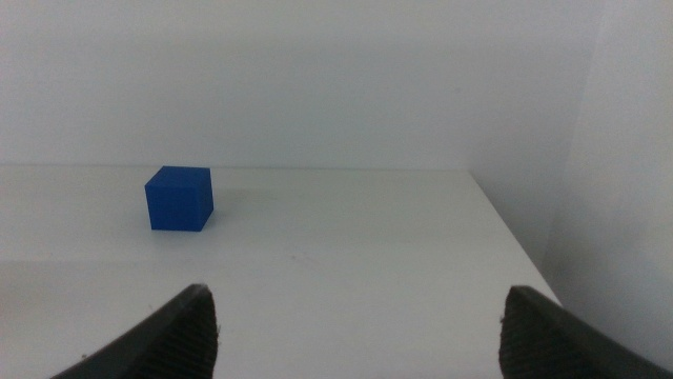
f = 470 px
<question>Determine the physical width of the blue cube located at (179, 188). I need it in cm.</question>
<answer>6.7</answer>
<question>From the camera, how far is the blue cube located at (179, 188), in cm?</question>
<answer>47.5</answer>
